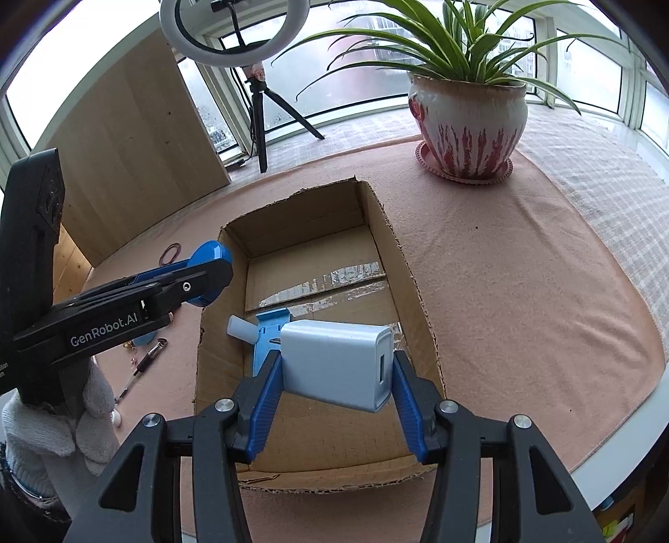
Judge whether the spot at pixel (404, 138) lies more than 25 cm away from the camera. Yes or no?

yes

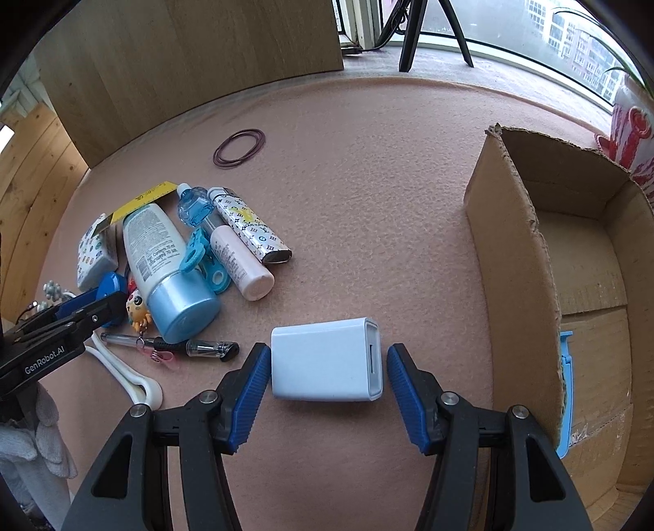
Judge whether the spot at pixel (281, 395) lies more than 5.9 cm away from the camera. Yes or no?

yes

